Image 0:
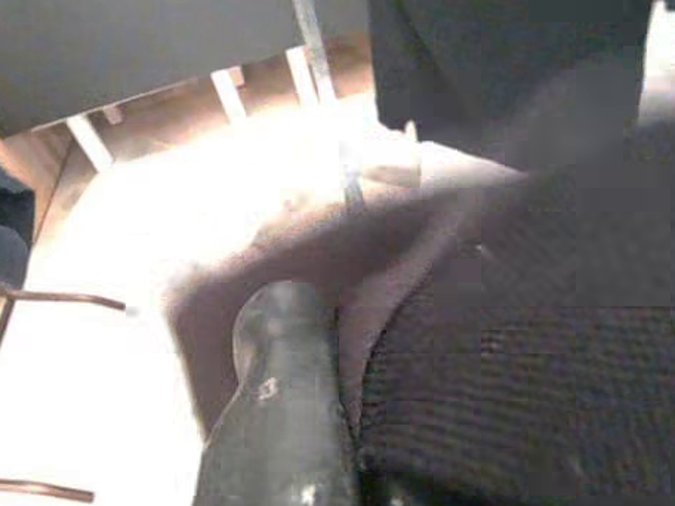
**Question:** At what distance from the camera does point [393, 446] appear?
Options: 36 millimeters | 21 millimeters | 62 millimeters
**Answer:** 62 millimeters

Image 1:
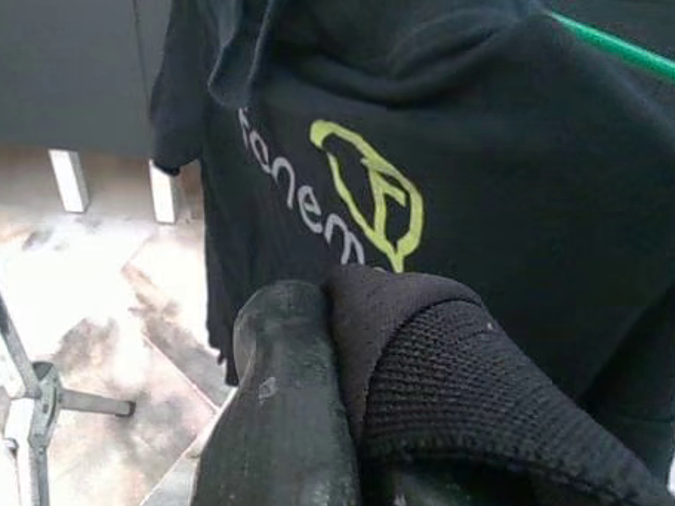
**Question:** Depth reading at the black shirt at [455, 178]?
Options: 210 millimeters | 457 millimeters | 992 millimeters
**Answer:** 210 millimeters

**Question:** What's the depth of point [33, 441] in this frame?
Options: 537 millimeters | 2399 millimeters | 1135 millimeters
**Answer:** 537 millimeters

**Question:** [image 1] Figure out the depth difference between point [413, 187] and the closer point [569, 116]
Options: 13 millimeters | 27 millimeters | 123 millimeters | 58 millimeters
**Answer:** 58 millimeters

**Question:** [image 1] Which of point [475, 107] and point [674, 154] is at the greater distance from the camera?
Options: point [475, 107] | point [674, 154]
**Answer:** point [475, 107]

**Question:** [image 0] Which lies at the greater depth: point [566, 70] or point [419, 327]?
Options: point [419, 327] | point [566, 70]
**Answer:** point [566, 70]

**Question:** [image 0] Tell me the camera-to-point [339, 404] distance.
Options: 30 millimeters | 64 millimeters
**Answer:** 64 millimeters

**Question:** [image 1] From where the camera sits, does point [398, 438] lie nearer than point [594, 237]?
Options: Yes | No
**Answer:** Yes

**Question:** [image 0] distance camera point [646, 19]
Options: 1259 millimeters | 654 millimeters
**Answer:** 654 millimeters

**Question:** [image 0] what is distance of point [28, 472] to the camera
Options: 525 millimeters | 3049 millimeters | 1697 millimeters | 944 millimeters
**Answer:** 944 millimeters

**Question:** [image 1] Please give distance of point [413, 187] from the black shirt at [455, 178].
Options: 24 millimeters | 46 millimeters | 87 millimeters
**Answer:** 24 millimeters

